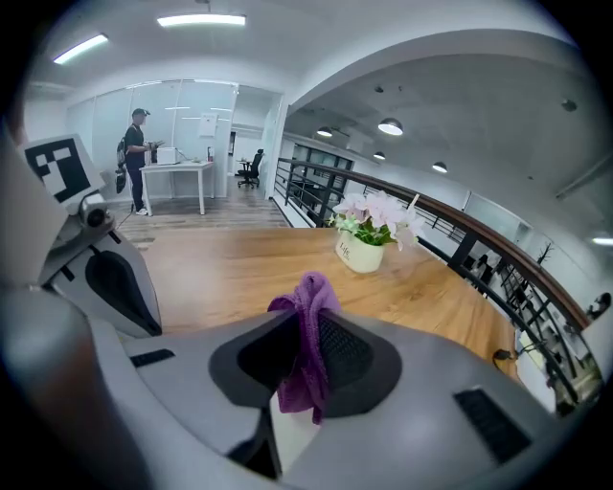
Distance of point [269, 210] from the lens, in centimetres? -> 281.6 centimetres
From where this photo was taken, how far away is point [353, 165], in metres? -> 5.592 metres
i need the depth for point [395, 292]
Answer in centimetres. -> 31.1 centimetres
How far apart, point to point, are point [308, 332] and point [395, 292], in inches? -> 12.0 inches
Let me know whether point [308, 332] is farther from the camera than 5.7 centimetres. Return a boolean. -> True
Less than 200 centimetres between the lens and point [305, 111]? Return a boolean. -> False
